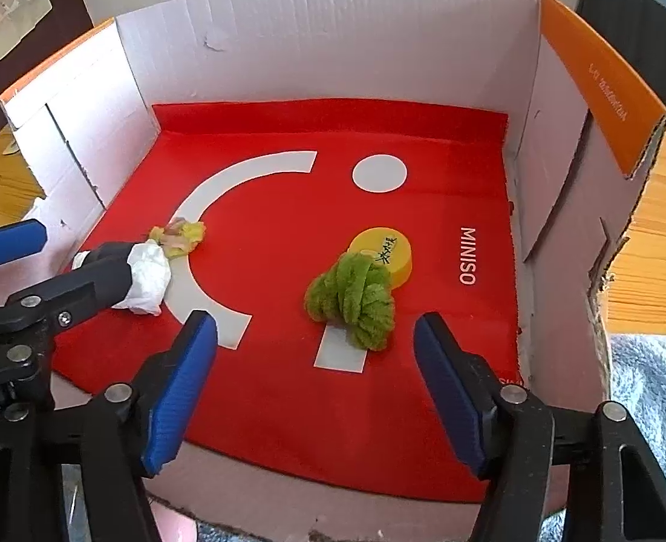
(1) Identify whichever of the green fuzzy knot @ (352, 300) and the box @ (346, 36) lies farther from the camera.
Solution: Farther: the box
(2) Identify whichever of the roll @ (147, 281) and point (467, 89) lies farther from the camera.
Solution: Farther: point (467, 89)
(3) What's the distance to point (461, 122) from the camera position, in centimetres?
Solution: Estimated at 21 cm.
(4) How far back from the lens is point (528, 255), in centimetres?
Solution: Roughly 17 cm.
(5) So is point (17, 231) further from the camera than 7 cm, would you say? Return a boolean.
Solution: true
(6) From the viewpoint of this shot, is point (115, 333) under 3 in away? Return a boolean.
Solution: false
